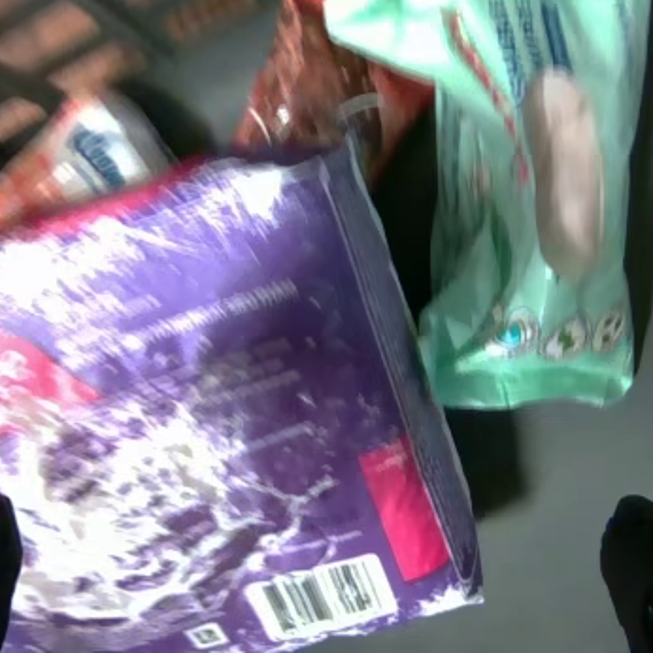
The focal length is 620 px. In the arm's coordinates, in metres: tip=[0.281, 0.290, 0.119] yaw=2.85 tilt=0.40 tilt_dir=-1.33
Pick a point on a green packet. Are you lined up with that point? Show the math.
Green packet: at (523, 40)
Spot straight below the gripper: (338, 455)
Gap right in the picture ≈ 0.037 m
Gap up in the picture ≈ 0.089 m
Picture right, in the arm's axes = (cos(yaw), sin(yaw)) = (cos(2.85), sin(2.85)) = (-0.958, 0.287)
Picture up, in the arm's axes = (-sin(yaw), cos(yaw)) = (-0.287, -0.958)
Move = gap right × picture right + gap up × picture up = 0.037 × (-0.958, 0.287) + 0.089 × (-0.287, -0.958) = (-0.061, -0.075) m
New position = tip + move = (0.281, 0.290) + (-0.061, -0.075) = (0.220, 0.215) m
Length of the move = √((-0.061)² + (-0.075)²) = 0.097 m
Lined up (within 0.02 m)? 0.097 ≥ 0.02, so no
